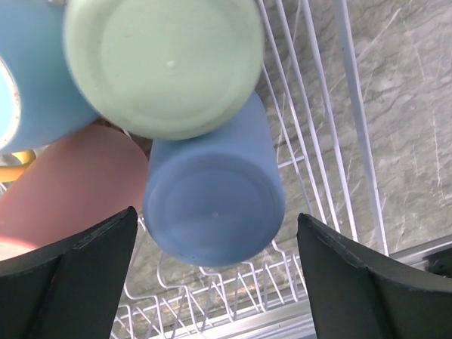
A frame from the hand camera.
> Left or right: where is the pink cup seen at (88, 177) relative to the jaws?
left
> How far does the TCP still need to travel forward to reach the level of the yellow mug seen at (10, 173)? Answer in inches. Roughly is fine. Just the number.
2
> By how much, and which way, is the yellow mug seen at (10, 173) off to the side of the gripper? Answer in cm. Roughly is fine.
14 to the left
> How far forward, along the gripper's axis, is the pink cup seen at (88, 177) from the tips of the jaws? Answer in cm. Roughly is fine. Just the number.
3
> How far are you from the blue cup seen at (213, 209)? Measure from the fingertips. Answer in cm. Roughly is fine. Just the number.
3
